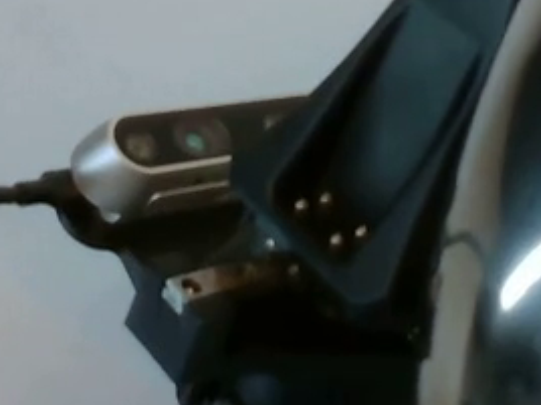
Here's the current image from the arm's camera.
Can you tell how far point (291,127) is from the camera?

10.3 in

the depth at point (67,188)?

11.8 in

What distance is there between point (319,266) and point (291,127)?

1.2 in

what is distance of point (257,37) to the camera

28.1 in

